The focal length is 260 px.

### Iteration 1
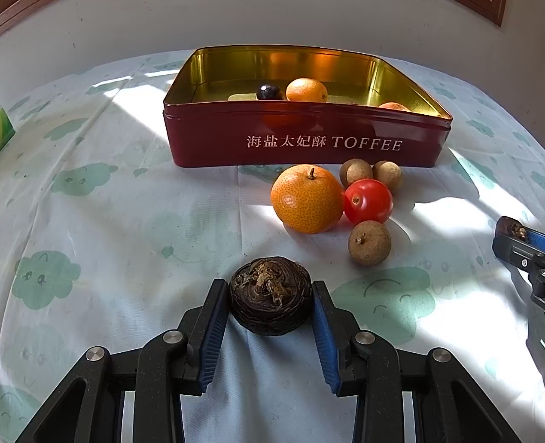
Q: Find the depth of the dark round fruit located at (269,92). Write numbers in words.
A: Twenty-four centimetres.
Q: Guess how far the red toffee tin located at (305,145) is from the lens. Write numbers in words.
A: Eighteen centimetres.
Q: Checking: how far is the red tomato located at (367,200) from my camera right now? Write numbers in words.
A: Fourteen centimetres.

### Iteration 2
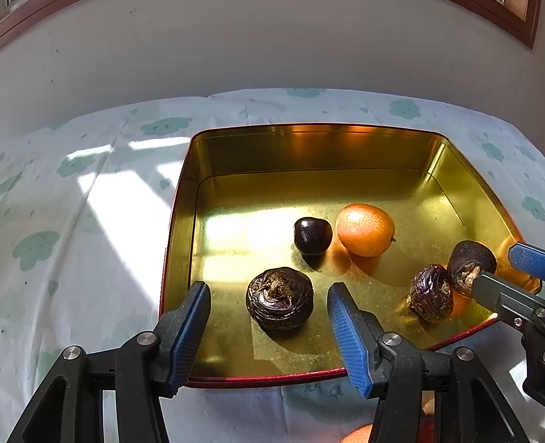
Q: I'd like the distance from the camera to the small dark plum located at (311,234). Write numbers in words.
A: Seventeen centimetres.

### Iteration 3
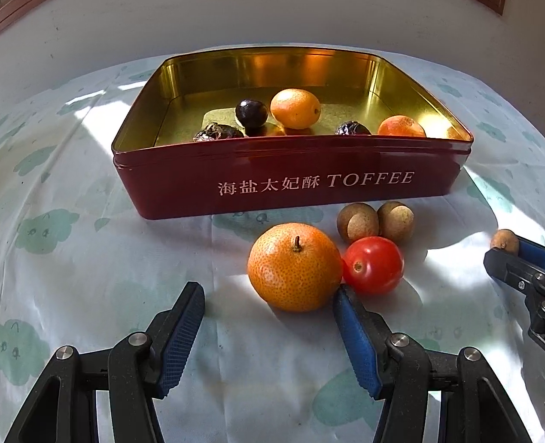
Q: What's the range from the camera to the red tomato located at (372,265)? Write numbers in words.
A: Eleven centimetres.
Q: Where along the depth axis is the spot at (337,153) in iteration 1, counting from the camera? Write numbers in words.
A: Nineteen centimetres.
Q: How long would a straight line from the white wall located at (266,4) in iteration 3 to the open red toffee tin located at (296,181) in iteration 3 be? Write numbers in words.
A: Fifty-one centimetres.
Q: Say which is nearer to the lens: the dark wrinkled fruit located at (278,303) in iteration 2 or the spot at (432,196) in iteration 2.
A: The dark wrinkled fruit located at (278,303) in iteration 2.
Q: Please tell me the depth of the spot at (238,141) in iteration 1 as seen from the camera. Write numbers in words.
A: Eighteen centimetres.
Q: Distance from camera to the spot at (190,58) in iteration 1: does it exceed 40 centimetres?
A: No.
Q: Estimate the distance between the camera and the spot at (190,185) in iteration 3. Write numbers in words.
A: Fourteen centimetres.
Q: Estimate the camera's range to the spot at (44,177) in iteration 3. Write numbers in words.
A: Eighteen centimetres.
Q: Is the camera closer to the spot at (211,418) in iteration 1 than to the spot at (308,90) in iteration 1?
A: Yes.
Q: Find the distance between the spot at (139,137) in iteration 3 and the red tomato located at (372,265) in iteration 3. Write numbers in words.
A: Seventeen centimetres.
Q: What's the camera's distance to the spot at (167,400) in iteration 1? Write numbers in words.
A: Five centimetres.
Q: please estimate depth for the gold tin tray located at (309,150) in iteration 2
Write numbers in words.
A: Twenty-two centimetres.
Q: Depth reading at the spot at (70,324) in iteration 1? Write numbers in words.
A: Eleven centimetres.
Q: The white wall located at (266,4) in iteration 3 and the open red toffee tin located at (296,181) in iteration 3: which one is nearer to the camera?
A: The open red toffee tin.
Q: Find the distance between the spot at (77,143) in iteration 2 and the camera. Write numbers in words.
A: Twenty-eight centimetres.
